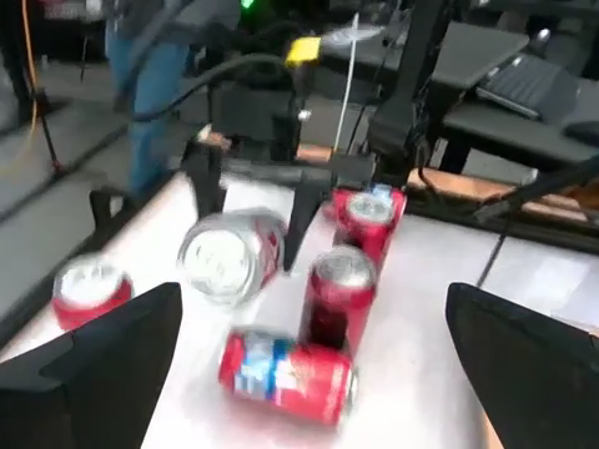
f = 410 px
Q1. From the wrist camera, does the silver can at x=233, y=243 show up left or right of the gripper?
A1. Left.

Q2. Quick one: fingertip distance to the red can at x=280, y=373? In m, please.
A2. 0.26 meters.

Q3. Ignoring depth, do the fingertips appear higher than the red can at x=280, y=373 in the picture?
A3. Yes.

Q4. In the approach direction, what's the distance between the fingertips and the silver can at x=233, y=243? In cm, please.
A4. 15 centimeters.

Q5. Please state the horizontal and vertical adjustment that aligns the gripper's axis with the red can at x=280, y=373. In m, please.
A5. 0.01 meters left and 0.18 meters down.

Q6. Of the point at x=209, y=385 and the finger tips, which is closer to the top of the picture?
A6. The finger tips.

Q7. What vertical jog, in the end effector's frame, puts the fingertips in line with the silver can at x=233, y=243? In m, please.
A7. 0.04 meters down.

